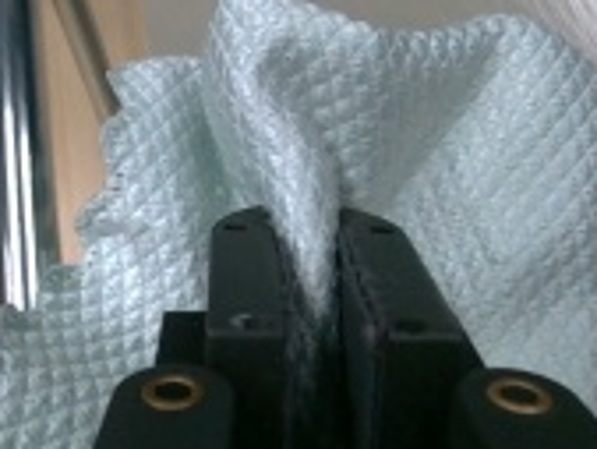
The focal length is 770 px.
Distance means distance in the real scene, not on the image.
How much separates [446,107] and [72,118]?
0.232 m

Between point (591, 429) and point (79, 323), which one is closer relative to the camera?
point (591, 429)

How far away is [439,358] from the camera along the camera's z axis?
0.253ft

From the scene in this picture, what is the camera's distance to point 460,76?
0.160 meters

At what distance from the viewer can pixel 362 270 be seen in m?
0.091

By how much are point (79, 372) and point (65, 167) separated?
0.242 m

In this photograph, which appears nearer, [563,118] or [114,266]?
[114,266]

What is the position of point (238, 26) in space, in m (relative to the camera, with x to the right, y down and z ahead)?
(-0.011, -0.036, 0.139)

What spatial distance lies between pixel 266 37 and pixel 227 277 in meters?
0.059

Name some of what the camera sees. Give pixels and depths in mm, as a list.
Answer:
- cloth [468,160]: 157 mm

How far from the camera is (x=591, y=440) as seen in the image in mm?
67

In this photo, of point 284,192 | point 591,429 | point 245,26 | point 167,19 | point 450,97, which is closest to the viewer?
point 591,429

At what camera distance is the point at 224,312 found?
8.0cm

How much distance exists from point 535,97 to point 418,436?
0.106m

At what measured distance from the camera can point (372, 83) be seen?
141 millimetres

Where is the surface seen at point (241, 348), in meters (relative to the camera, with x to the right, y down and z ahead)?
(-0.006, 0.012, 0.076)

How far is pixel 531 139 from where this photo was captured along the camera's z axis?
0.523 ft

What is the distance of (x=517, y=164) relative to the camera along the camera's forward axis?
0.513ft
